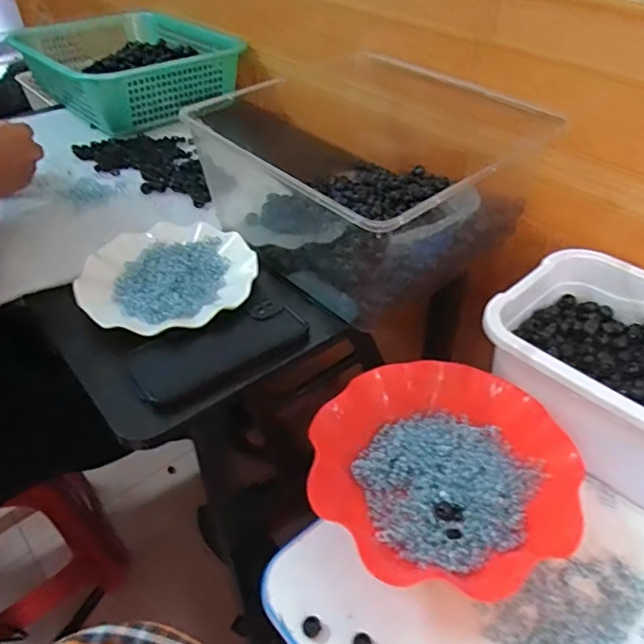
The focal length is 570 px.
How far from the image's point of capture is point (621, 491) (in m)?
0.533

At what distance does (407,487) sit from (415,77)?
1.506ft

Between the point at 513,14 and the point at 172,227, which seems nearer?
the point at 513,14

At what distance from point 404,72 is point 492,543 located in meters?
0.512

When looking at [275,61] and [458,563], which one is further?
[275,61]

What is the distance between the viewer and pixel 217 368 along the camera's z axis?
50.6cm

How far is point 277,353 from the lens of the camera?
0.526m

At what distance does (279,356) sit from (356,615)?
22.7 centimetres

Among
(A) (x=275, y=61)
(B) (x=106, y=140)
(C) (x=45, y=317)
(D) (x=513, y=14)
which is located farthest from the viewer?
(A) (x=275, y=61)

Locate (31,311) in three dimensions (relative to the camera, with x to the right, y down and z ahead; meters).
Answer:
(-0.331, -0.012, 0.640)

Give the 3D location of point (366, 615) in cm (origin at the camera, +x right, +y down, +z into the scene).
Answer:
(3.5, 23.3, 44.7)

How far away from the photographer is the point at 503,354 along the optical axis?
58.2cm

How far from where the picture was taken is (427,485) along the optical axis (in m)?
0.520

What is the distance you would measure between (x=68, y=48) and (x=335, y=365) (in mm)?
869

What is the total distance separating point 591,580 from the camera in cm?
46.8

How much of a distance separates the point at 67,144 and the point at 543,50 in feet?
2.132

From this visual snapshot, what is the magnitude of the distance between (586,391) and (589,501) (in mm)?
112

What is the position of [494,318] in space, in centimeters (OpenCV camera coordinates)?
(16.4, -0.3, 54.1)

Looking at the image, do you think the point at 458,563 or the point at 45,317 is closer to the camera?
the point at 458,563

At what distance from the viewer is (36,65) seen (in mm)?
952

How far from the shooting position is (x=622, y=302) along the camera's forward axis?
616 millimetres

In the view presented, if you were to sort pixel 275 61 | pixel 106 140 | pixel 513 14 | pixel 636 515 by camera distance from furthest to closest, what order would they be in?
pixel 275 61
pixel 106 140
pixel 513 14
pixel 636 515

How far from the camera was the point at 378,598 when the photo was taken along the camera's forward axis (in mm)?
452
